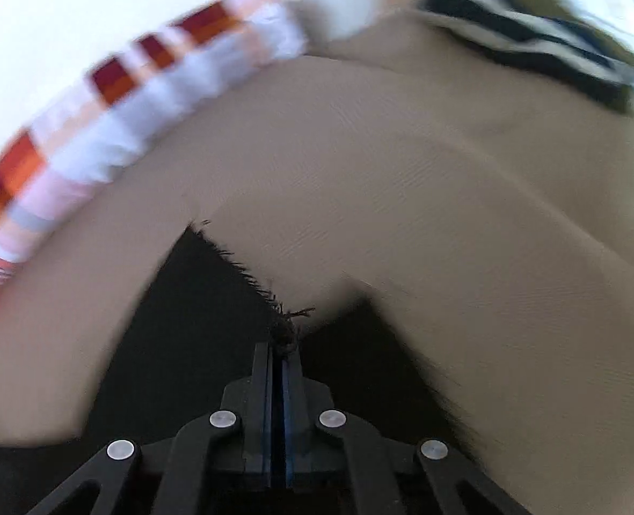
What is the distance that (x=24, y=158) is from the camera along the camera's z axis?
319mm

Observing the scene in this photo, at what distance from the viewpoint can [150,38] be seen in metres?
0.360

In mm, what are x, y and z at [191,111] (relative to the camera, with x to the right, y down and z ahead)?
(-186, -227, 443)

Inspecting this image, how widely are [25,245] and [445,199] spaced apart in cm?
60.1

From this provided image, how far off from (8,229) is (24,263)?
0.083m

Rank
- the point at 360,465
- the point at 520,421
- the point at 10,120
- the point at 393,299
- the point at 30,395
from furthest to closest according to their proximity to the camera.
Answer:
the point at 10,120, the point at 30,395, the point at 393,299, the point at 520,421, the point at 360,465

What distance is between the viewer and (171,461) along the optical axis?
0.186ft

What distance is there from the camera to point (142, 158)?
0.423 meters

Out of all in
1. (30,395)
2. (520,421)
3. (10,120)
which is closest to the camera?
(520,421)

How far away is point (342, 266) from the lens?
0.798 ft

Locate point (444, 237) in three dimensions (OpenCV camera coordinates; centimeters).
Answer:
(9.5, -1.5, 23.3)

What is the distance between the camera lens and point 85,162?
0.372 metres

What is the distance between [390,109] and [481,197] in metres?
0.148

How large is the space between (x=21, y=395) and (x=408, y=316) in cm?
44.8

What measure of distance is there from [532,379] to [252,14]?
1.784ft

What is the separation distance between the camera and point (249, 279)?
0.259 metres

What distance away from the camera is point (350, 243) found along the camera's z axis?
9.92 inches

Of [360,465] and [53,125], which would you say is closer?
[360,465]

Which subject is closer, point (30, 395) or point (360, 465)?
point (360, 465)

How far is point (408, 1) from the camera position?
0.420 metres

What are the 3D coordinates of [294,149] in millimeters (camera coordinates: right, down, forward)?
(-21, -112, 328)

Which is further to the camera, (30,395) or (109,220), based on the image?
(109,220)

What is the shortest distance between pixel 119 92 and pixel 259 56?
0.219 meters
